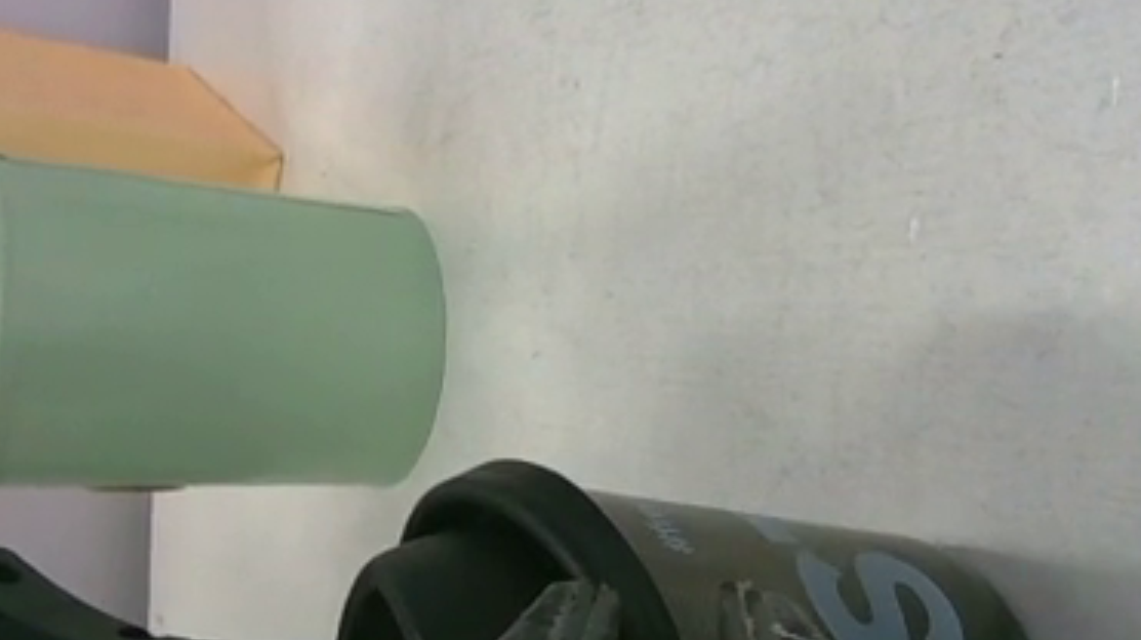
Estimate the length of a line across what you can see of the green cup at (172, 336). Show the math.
Real span ≈ 9.7 cm
Endpoints: (172, 183), (172, 484)
Span in pixels = 484 - 183 = 301 px
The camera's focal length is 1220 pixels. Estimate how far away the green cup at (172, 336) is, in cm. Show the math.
Depth = focal length × real span / span in pixels = 1220 × 9.7 / 301 = 39.3 cm
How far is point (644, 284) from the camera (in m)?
0.318
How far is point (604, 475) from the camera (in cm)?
33.2
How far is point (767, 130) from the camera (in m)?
0.279
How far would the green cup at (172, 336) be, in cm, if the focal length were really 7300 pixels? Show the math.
Depth = focal length × real span / span in pixels = 7300 × 9.7 / 301 = 235.2 cm
